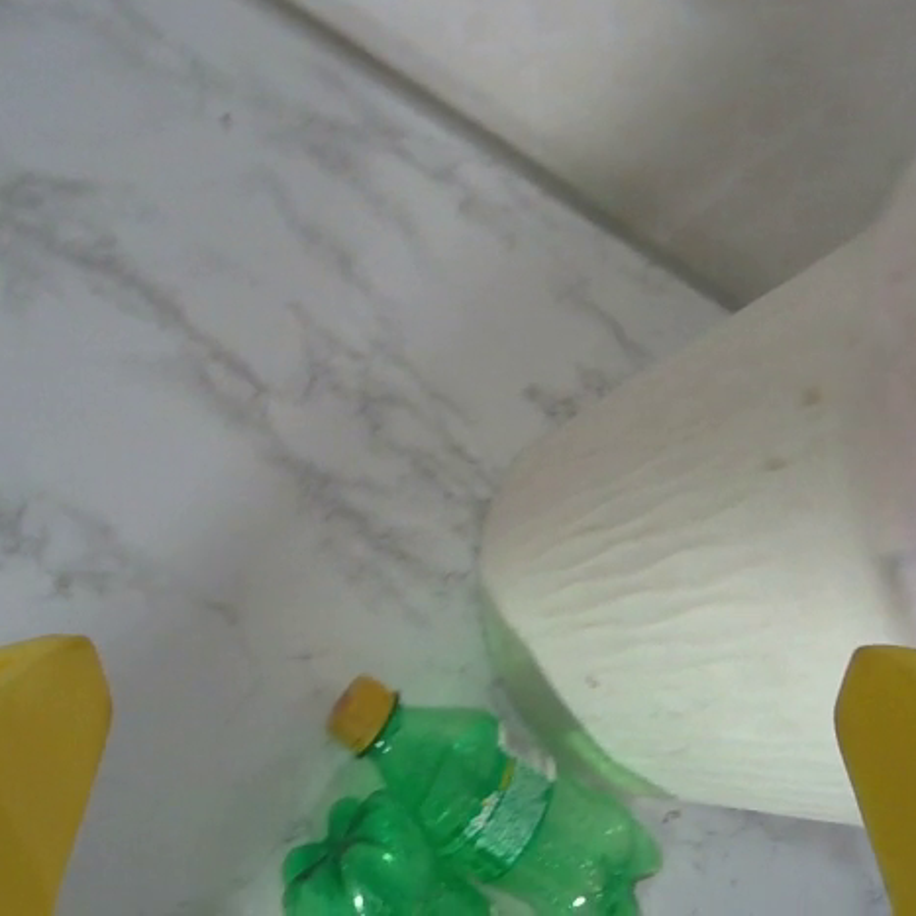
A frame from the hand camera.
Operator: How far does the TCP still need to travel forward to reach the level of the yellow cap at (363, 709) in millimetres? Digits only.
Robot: 156
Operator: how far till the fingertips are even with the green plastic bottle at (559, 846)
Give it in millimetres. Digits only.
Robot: 129
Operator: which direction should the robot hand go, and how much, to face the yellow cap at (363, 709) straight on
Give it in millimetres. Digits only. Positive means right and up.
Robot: (-46, -184)
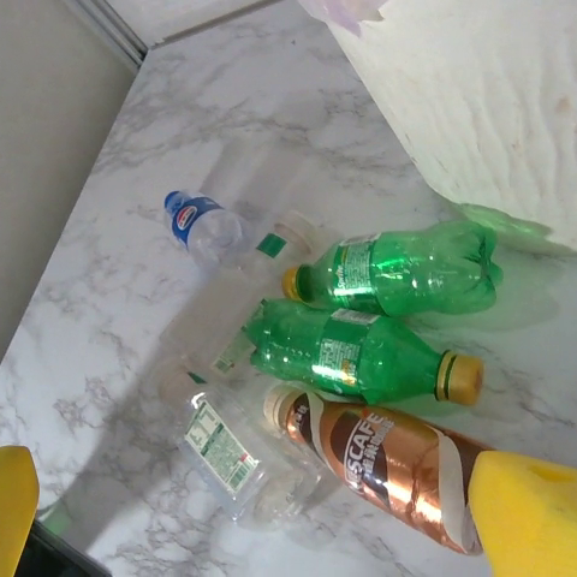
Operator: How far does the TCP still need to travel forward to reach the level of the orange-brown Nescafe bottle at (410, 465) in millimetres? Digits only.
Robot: 122
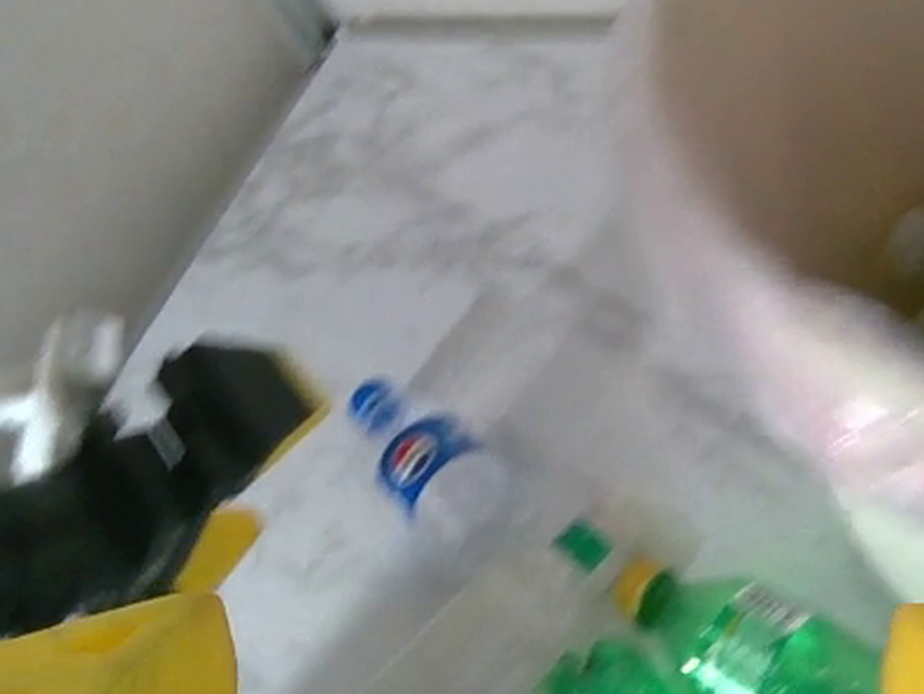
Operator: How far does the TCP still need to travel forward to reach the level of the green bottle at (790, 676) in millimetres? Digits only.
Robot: 200
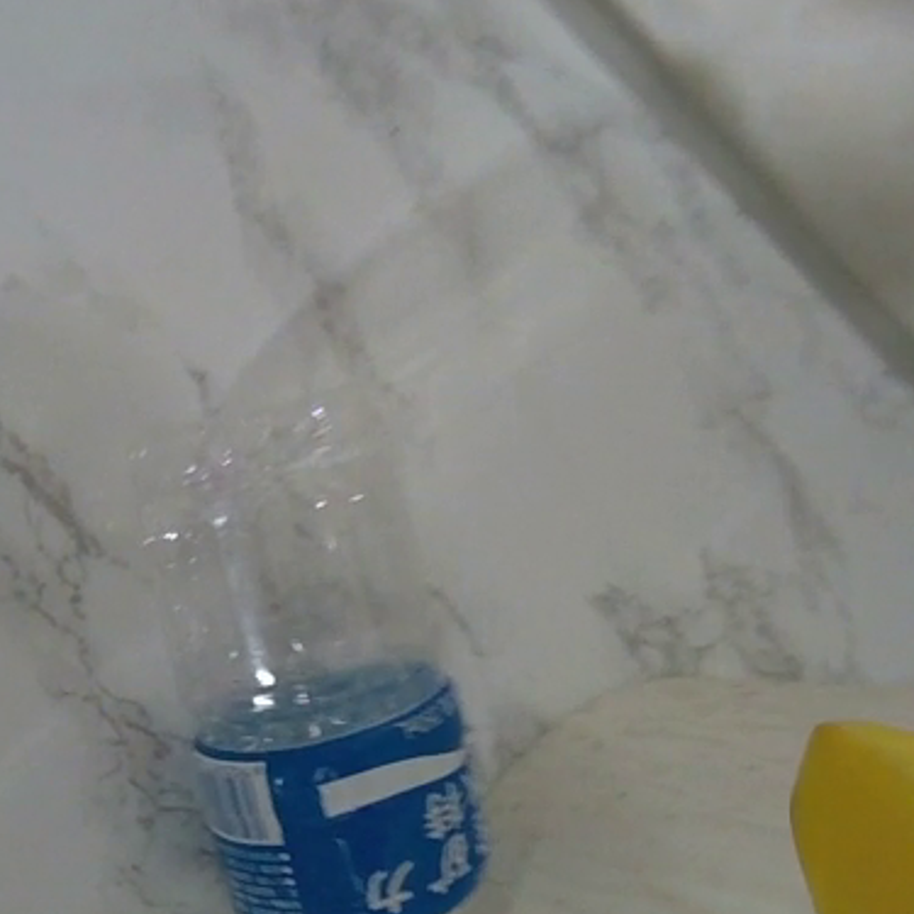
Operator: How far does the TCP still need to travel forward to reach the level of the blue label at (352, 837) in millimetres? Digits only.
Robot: 67
